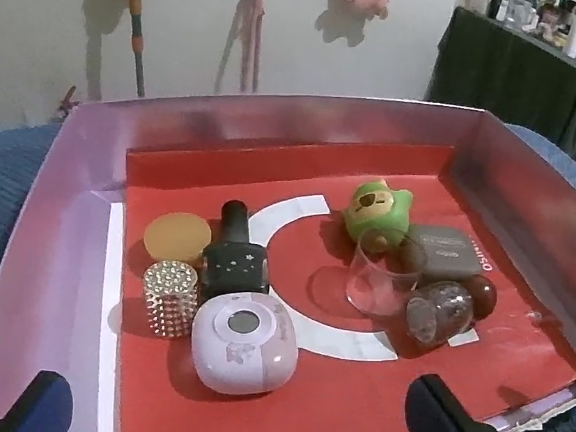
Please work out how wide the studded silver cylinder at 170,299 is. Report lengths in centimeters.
Probably around 2.4 cm.
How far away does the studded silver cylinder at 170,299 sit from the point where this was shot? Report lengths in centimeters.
Maybe 19.2 cm.
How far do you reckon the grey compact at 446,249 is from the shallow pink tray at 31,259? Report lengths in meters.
That's roughly 0.225 m.
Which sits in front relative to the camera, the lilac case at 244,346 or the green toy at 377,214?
Should be the lilac case.
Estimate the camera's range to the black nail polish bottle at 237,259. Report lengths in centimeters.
It's about 22.1 cm away.
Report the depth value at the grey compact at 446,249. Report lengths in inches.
The camera is 9.3 in from the grey compact at 446,249.
